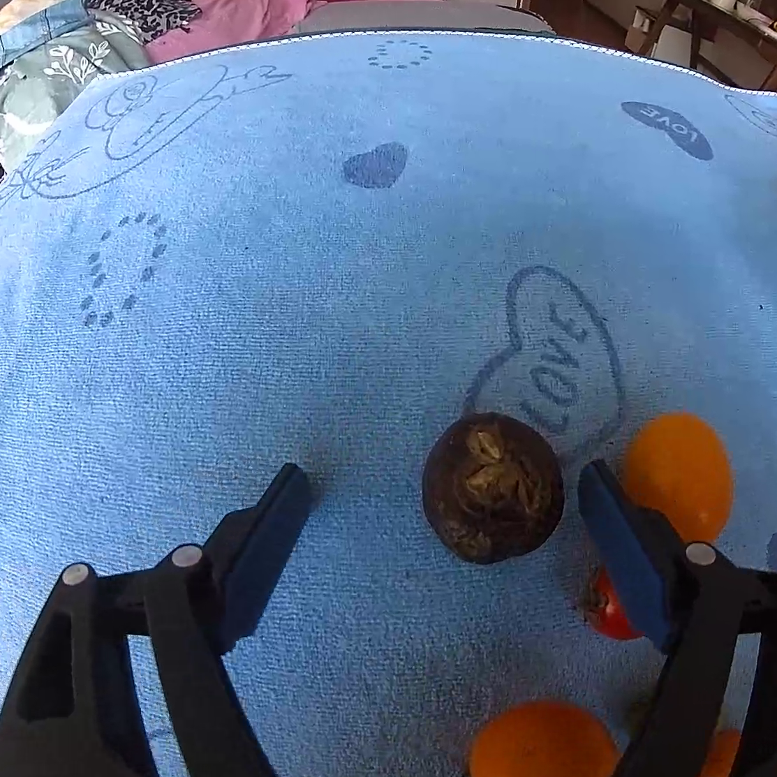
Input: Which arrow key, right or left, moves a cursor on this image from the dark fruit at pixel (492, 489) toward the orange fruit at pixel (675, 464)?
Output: right
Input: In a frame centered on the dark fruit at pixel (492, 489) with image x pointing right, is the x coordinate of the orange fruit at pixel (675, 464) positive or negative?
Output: positive
